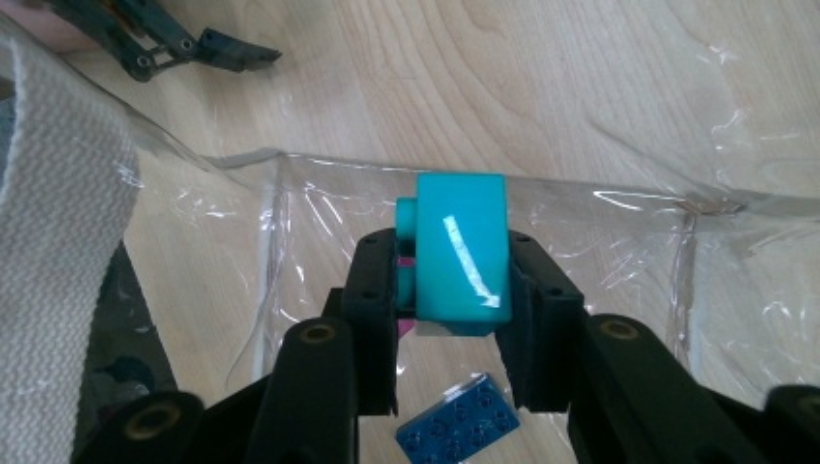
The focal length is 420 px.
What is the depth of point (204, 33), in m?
0.208
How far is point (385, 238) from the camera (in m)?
0.108
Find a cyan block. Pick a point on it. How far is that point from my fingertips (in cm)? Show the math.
Where the fingertips would meet: at (442, 256), depth ≈ 11.2 cm
Cyan block: at (451, 221), depth ≈ 9.7 cm
Ahead = object depth − fingertip depth = 9.7 − 11.2 = -1.5 cm
Right of the fingertips ≈ 0.1 cm
Down from the fingertips ≈ -0.9 cm
Straight-line distance = √(ahead² + right² + down²) = √((-1.5)² + 0.1² + (-0.9)²) = 1.8 cm
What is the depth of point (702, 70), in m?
0.220
